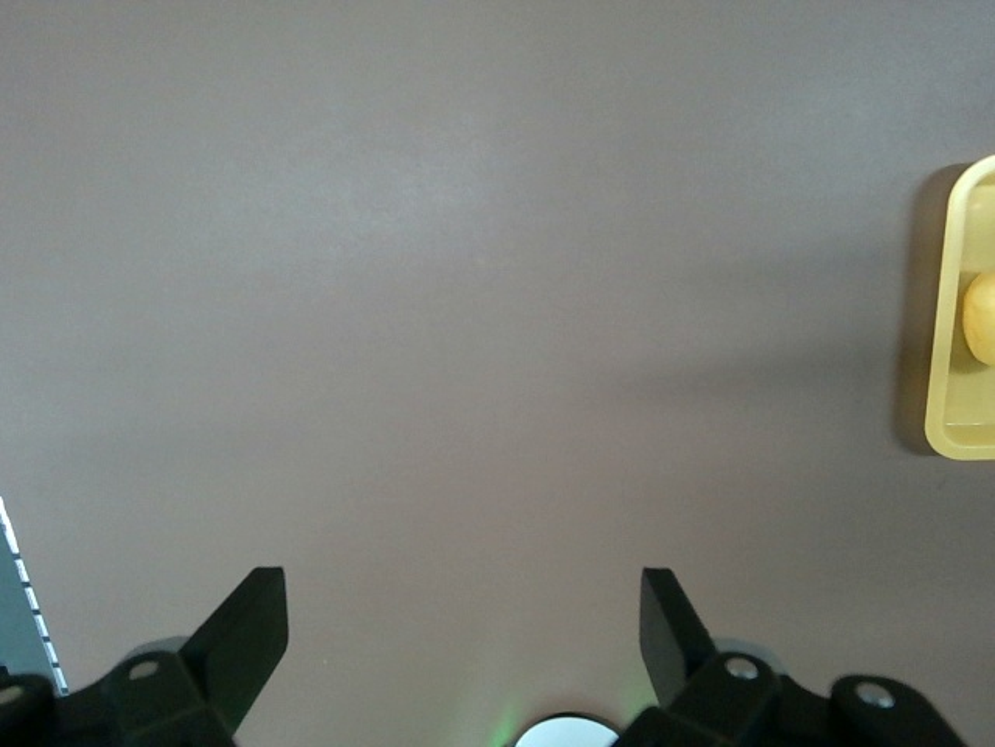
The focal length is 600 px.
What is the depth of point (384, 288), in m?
0.596
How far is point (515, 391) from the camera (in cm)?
60.2
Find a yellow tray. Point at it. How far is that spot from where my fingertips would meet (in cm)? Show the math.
Where the fingertips would meet: pixel (464, 608), depth ≈ 16.4 cm
Yellow tray: pixel (961, 382), depth ≈ 53.9 cm
Ahead = object depth − fingertip depth = 53.9 − 16.4 = 37.5 cm
Right of the fingertips ≈ 42.5 cm
Down from the fingertips ≈ -6.0 cm
Total distance = √(ahead² + right² + down²) = √(37.5² + 42.5² + (-6.0)²) = 57.0 cm
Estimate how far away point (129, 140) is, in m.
0.597
